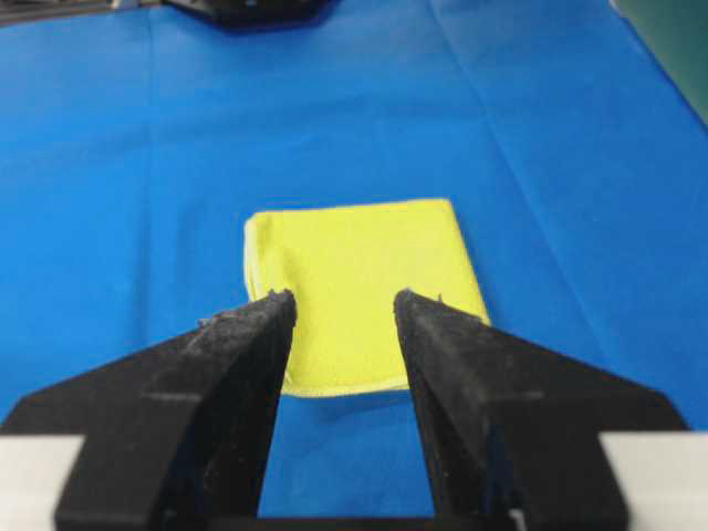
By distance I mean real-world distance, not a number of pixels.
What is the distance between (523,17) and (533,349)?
697 mm

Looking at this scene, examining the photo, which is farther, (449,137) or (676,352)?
(449,137)

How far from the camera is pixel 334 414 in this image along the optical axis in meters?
0.414

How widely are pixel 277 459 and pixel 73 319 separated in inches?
6.88

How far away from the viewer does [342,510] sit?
37.5cm

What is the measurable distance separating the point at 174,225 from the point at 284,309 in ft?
1.332

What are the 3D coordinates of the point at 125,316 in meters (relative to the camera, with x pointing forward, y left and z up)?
(0.469, 0.146, -0.027)

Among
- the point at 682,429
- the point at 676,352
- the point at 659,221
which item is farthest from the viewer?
the point at 659,221

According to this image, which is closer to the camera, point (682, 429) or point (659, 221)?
point (682, 429)

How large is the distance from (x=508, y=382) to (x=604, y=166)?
0.512m

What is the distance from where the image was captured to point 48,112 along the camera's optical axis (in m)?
0.641

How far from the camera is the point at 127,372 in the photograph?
0.097 meters

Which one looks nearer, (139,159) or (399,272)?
(399,272)

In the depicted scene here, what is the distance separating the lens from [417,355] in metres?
0.131

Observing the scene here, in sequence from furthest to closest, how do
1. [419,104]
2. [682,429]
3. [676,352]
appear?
[419,104]
[676,352]
[682,429]

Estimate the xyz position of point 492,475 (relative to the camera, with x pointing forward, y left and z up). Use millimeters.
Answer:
(86, -17, -24)

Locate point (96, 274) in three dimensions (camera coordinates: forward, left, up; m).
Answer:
(0.497, 0.175, 0.001)

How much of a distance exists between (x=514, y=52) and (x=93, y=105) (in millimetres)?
394

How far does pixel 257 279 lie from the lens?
0.460 m

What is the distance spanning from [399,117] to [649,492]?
56.2 centimetres

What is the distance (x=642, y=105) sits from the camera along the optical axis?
617mm

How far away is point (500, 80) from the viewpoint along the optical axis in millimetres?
650

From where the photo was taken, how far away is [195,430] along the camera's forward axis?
0.085m
